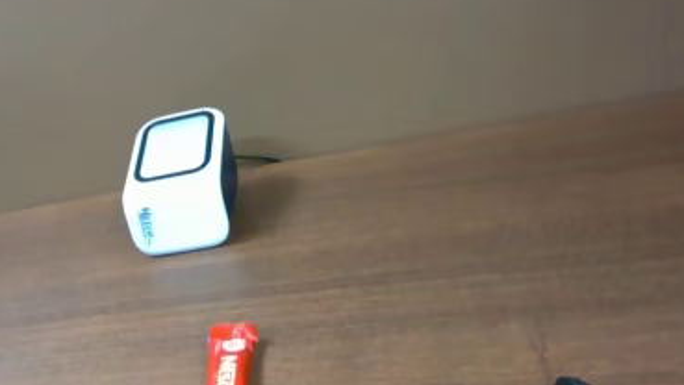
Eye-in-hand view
Prompt: What is the direct line distance between the surface at (167,282) and the surface at (180,139)? Roughly is fine. Use a full sentence.
Response: The direct distance between the surface at (167,282) and the surface at (180,139) works out to 13 centimetres.

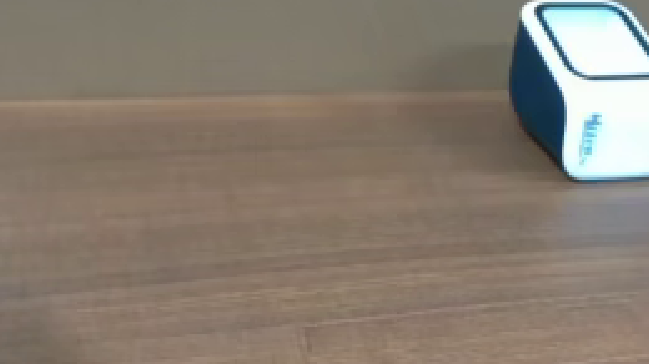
Prompt: What is the direct line distance between the surface at (225,93) and the surface at (208,297)? Roughly is fine. Use a full sentence.
Response: The direct distance between the surface at (225,93) and the surface at (208,297) works out to 25 centimetres.

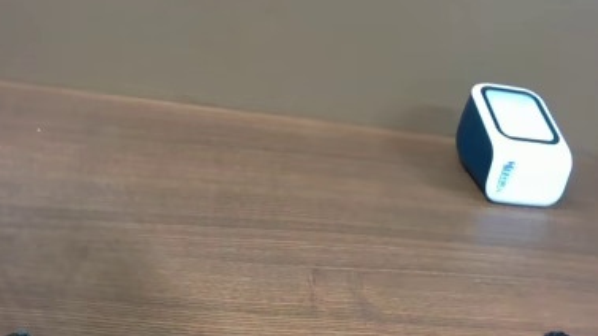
Prompt: What is the direct line distance between the surface at (159,244) and the surface at (460,278)? Roughly is fine. Use a full sentence.
Response: The direct distance between the surface at (159,244) and the surface at (460,278) works out to 24 centimetres.

